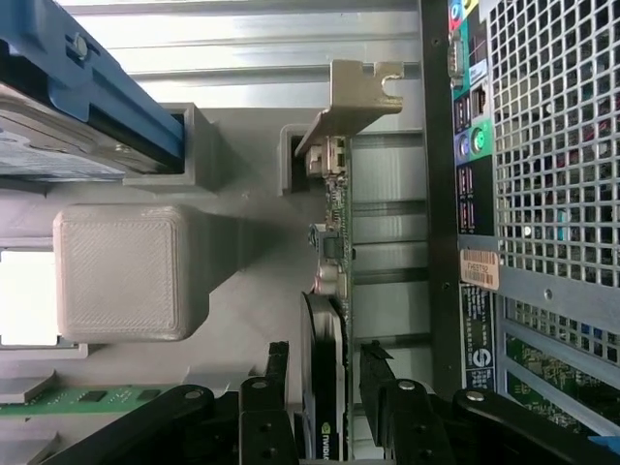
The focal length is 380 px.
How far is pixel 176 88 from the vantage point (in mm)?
217

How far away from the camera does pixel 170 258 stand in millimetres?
76

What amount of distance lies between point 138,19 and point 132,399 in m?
0.21

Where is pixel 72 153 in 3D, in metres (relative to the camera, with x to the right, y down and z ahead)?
(-0.082, -0.029, 0.130)

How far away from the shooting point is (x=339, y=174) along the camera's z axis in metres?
0.14

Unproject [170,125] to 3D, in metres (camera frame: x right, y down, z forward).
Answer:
(-0.058, -0.047, 0.159)

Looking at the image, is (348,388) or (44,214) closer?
(348,388)

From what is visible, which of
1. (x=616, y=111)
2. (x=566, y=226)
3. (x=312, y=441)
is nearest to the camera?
(x=616, y=111)

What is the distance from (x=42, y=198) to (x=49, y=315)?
64mm

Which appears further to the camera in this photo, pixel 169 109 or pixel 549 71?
pixel 169 109

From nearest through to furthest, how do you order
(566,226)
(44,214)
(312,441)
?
(566,226)
(312,441)
(44,214)

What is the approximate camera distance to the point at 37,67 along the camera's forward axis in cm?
7.5

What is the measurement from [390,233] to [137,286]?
0.17m

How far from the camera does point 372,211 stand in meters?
0.22

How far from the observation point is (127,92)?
11.7 centimetres

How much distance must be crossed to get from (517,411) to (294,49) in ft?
0.67

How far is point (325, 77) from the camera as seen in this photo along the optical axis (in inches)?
8.63

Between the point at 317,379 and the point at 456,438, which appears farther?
the point at 317,379

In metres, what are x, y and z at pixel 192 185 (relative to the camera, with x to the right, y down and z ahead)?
(-0.055, -0.024, 0.180)

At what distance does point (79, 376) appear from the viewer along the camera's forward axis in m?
0.21

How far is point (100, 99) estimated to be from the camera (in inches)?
3.99

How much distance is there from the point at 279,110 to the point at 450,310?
0.15 meters

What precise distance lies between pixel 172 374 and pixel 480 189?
19.3 cm
